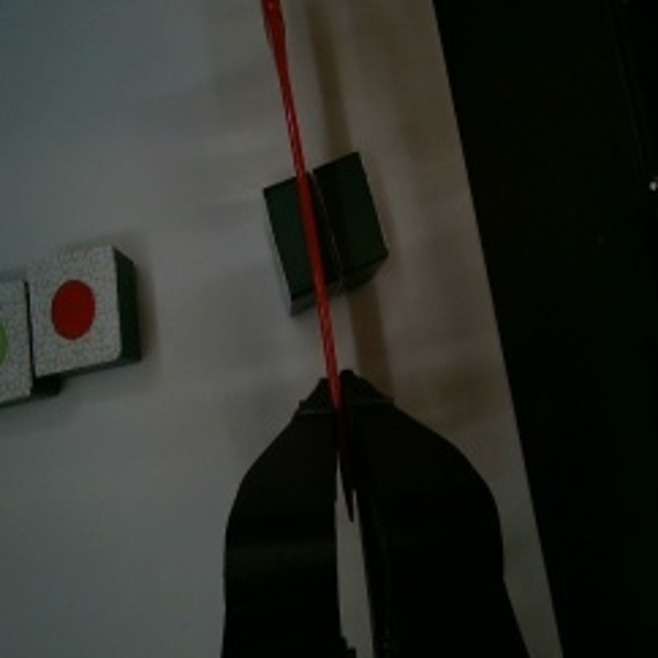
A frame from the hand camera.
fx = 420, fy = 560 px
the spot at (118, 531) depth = 18 centimetres.
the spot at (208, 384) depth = 19 centimetres.
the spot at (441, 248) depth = 19 centimetres.
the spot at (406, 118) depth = 20 centimetres.
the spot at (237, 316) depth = 19 centimetres.
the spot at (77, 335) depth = 17 centimetres.
